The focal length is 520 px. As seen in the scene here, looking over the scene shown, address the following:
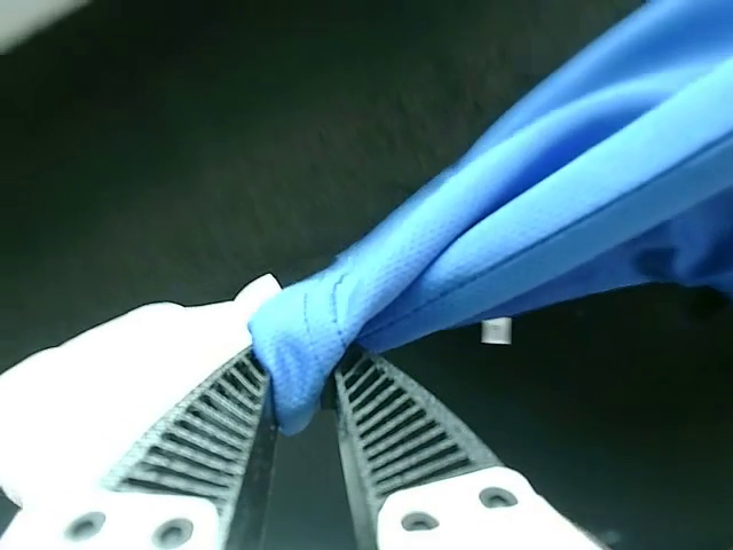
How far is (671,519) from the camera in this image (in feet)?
0.929

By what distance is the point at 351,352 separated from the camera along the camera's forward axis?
0.412 ft

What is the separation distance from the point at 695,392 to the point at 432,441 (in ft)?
0.888

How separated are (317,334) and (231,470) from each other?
4.0 cm

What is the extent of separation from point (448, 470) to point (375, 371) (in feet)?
0.103

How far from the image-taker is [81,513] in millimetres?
73

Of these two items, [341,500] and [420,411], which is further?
[341,500]

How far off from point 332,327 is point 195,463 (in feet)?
0.143

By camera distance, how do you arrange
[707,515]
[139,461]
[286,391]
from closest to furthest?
[139,461] → [286,391] → [707,515]

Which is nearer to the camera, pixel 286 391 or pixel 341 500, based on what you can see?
pixel 286 391

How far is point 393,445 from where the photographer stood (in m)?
0.095

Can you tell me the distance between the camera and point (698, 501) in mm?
282

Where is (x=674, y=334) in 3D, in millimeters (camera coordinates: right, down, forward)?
(186, 38, 305)

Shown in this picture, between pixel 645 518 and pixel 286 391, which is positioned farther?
pixel 645 518

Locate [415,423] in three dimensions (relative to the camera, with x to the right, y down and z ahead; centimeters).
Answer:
(1.2, 2.9, 9.9)

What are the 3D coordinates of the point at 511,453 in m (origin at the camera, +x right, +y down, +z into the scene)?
(0.094, 0.111, 0.314)

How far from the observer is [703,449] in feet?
0.943

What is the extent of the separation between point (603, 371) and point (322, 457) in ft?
0.616

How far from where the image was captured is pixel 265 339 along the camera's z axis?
0.398 feet

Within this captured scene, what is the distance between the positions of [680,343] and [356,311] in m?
0.261

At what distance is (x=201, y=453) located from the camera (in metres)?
0.092

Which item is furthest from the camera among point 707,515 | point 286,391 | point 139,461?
point 707,515

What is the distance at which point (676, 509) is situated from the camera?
0.284m
